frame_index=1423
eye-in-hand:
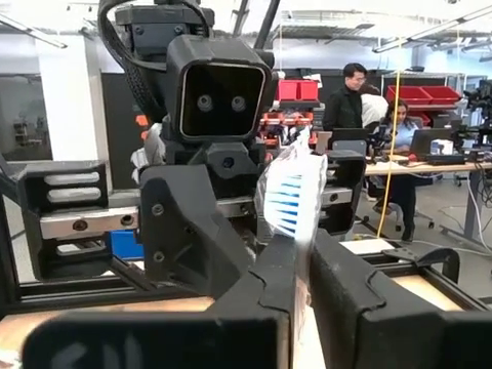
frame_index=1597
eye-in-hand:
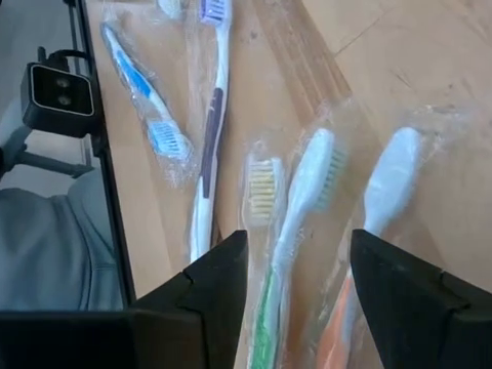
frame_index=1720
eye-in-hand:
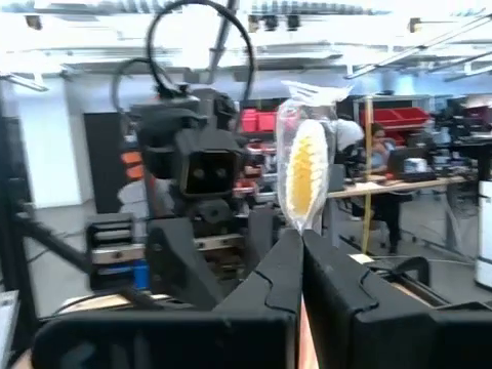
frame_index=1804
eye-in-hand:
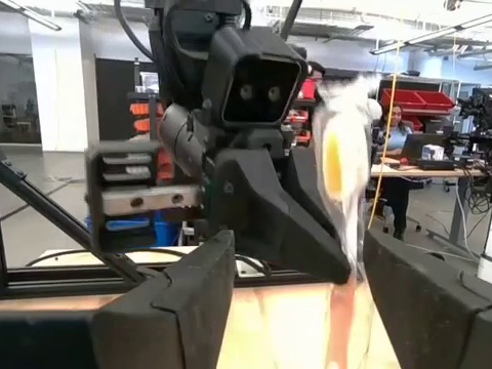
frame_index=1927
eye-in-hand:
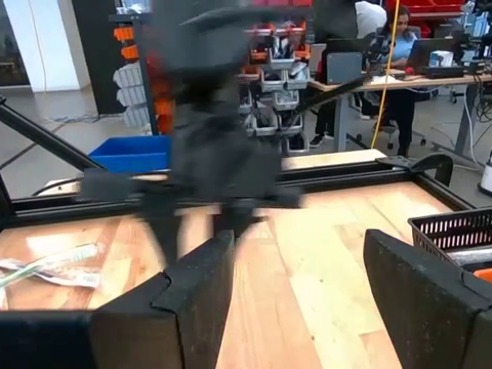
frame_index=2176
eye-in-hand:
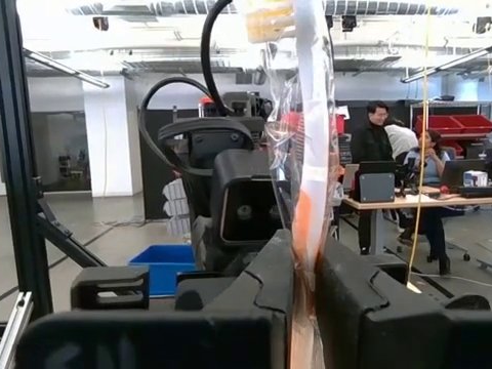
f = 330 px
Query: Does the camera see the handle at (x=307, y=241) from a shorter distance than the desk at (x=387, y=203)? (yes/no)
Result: yes
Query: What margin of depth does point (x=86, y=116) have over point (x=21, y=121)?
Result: 4.70 meters
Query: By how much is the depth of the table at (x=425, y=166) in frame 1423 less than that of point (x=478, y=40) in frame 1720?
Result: 2.46 meters
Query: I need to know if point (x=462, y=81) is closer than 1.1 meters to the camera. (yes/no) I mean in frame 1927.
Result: no
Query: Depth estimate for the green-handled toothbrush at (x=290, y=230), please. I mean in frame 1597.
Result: 0.12 meters
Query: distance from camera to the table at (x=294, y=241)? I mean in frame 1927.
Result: 0.48 meters
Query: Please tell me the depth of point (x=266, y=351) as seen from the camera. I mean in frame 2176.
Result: 0.04 meters
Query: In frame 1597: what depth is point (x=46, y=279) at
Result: 0.56 meters
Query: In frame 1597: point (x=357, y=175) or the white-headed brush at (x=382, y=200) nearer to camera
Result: the white-headed brush at (x=382, y=200)
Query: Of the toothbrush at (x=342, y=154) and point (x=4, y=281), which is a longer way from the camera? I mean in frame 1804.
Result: point (x=4, y=281)
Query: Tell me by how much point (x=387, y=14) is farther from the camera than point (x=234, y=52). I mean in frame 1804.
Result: 4.29 meters
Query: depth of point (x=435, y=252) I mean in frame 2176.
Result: 2.76 meters
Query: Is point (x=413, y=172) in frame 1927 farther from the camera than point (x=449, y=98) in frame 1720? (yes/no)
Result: no
